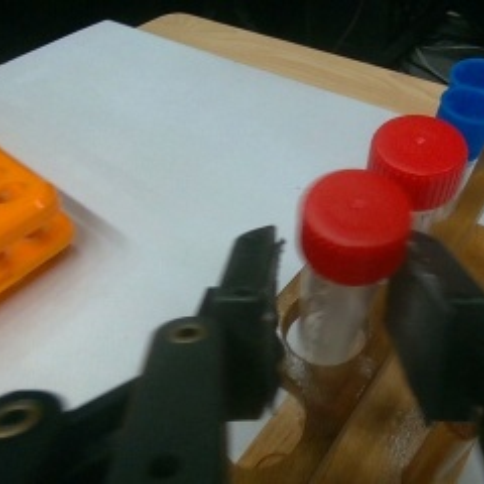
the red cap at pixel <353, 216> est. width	16 mm
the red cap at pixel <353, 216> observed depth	68 mm
